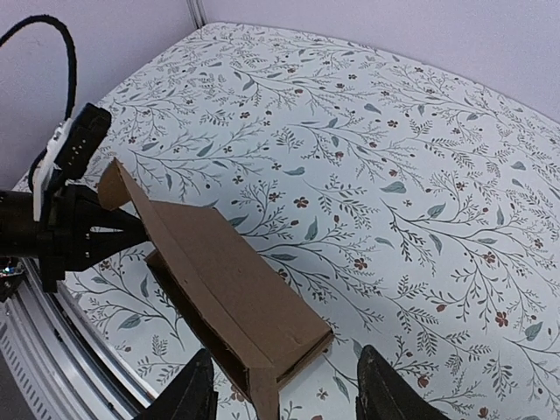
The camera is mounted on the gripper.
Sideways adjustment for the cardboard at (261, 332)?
0.014 meters to the left
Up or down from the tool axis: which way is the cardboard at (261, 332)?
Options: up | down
down
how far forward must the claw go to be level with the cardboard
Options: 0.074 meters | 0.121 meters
0.074 meters
